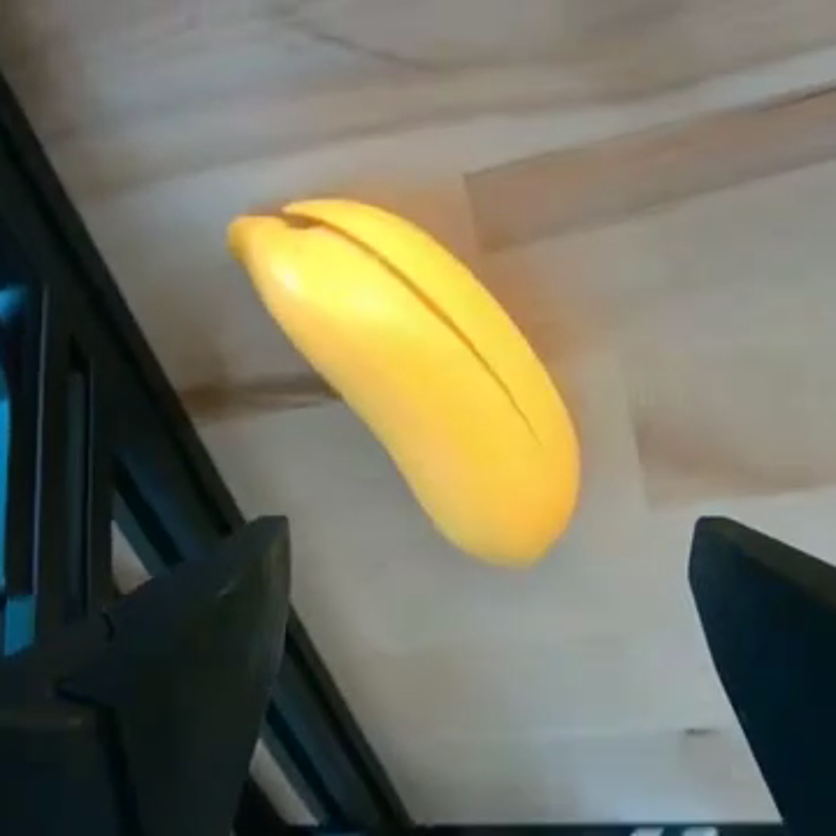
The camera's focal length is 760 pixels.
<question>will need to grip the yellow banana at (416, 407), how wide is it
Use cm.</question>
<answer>3.5 cm.</answer>
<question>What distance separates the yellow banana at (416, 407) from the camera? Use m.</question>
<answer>0.141 m.</answer>
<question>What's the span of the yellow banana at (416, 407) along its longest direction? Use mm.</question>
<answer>85 mm.</answer>
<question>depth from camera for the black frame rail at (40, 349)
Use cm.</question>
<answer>14.7 cm.</answer>
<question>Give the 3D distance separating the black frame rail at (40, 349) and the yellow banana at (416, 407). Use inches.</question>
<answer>3.0 in.</answer>
